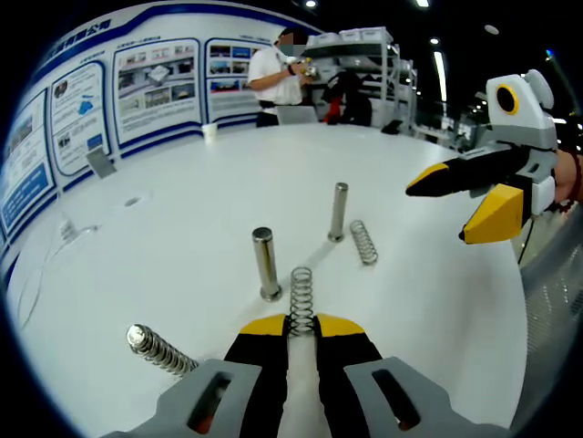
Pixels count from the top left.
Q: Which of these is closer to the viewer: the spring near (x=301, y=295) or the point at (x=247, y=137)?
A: Between the spring near (x=301, y=295) and the point at (x=247, y=137), the one more in the foreground is the spring near (x=301, y=295).
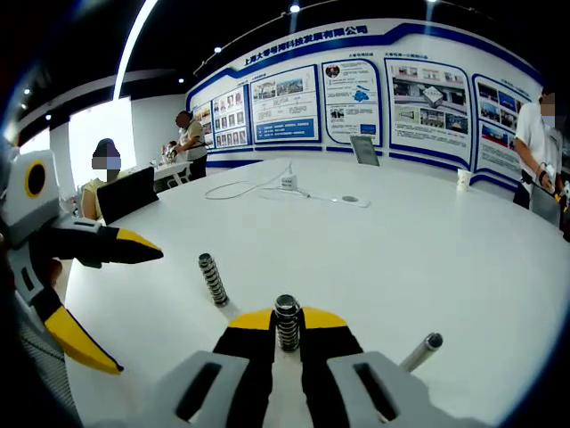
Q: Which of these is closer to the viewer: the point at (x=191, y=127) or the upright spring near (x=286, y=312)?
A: Between the point at (x=191, y=127) and the upright spring near (x=286, y=312), the one more in the foreground is the upright spring near (x=286, y=312).
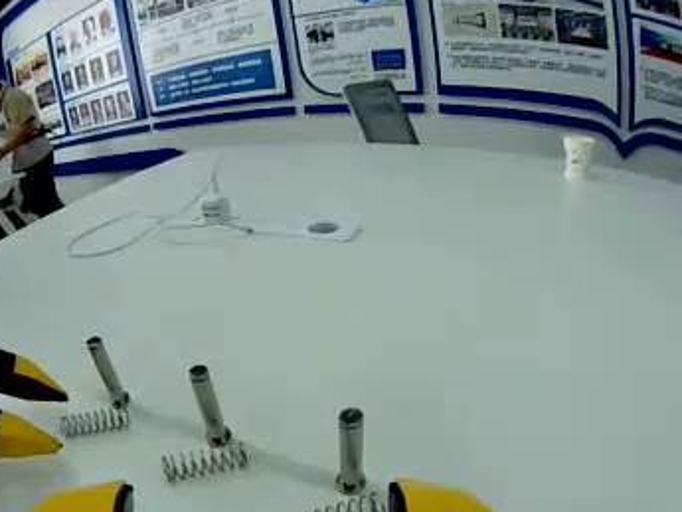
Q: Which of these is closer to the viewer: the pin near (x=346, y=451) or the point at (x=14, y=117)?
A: Between the pin near (x=346, y=451) and the point at (x=14, y=117), the one more in the foreground is the pin near (x=346, y=451).
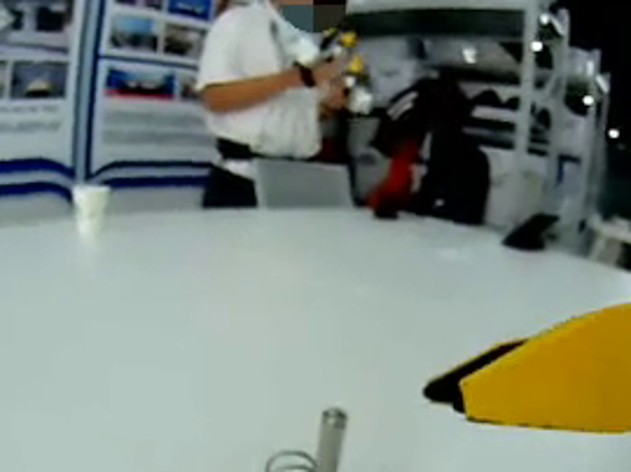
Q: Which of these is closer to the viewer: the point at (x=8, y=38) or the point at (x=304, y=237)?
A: Between the point at (x=8, y=38) and the point at (x=304, y=237), the one more in the foreground is the point at (x=304, y=237).
